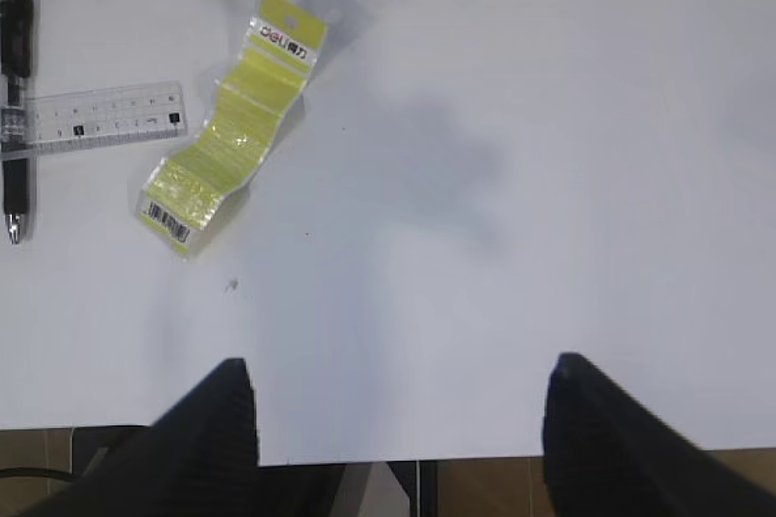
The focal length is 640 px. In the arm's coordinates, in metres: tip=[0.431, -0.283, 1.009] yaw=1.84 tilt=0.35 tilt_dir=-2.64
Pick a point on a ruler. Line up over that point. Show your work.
Ruler: at (87, 113)
Where the gripper would land: (422, 249)
Gap right in the picture: about -0.182 m
Gap up in the picture: about 0.073 m
Picture right, in the arm's axes = (cos(yaw), sin(yaw)) = (cos(1.84), sin(1.84)) = (-0.266, 0.964)
Picture up, in the arm's axes = (-sin(yaw), cos(yaw)) = (-0.964, -0.266)
Move = gap right * picture right + gap up * picture up = -0.182 * (-0.266, 0.964) + 0.073 * (-0.964, -0.266) = (-0.022, -0.195) m
New position = tip + move = (0.431, -0.283) + (-0.022, -0.195) = (0.409, -0.478) m
Length of the move = sqrt((-0.022)^2 + (-0.195)^2) = 0.196 m
Lined up before the move (within 0.02 m)? 0.196 >= 0.02, so no
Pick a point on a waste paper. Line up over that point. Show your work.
Waste paper: at (236, 127)
Where the gripper would land: (422, 249)
Gap right in the picture: about -0.099 m
Gap up in the picture: about 0.065 m
Picture right, in the arm's axes = (cos(yaw), sin(yaw)) = (cos(1.84), sin(1.84)) = (-0.266, 0.964)
Picture up, in the arm's axes = (-sin(yaw), cos(yaw)) = (-0.964, -0.266)
Move = gap right * picture right + gap up * picture up = -0.099 * (-0.266, 0.964) + 0.065 * (-0.964, -0.266) = (-0.036, -0.113) m
New position = tip + move = (0.431, -0.283) + (-0.036, -0.113) = (0.395, -0.396) m
Length of the move = sqrt((-0.036)^2 + (-0.113)^2) = 0.119 m
Lined up before the move (within 0.02 m)? 0.119 >= 0.02, so no
